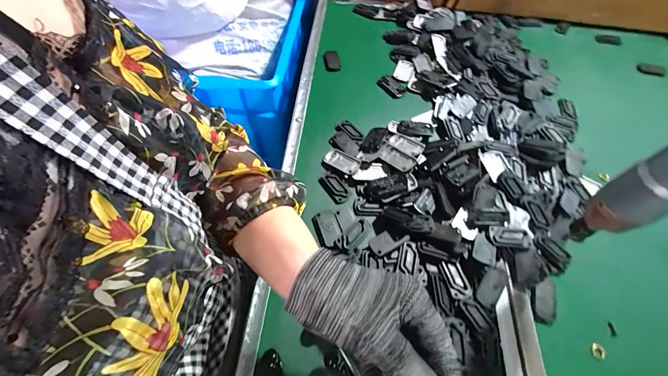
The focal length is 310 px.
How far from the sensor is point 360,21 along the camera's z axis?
62.0 cm

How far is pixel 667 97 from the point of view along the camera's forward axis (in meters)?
0.535

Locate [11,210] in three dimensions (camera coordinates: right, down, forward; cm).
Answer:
(-15.4, 1.1, 14.7)

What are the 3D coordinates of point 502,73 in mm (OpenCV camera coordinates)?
(282, -192, 513)

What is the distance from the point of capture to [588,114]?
0.561 metres

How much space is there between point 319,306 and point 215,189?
0.146 meters

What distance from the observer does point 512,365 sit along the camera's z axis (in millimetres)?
314

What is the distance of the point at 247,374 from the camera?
297mm

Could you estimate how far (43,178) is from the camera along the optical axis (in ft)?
0.508

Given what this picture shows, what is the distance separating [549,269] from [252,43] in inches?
24.50

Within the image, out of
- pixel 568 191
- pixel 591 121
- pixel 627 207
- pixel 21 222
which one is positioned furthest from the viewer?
pixel 591 121

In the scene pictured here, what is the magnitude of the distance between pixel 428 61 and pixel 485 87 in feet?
0.349

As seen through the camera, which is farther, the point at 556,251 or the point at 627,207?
the point at 556,251

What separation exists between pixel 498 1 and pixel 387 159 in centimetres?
44.6

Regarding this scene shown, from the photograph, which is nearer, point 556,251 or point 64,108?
point 64,108

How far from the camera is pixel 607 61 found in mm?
590

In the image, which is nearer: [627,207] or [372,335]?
[372,335]

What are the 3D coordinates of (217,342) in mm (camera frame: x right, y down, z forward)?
(-124, 164, 326)

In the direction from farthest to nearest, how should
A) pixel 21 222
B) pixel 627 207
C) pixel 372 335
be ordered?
pixel 627 207, pixel 372 335, pixel 21 222

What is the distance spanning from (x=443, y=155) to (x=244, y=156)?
10.15 inches

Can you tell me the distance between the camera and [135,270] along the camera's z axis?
181mm

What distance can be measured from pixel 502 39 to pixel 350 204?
458 mm

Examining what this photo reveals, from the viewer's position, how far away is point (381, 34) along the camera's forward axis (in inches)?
23.27
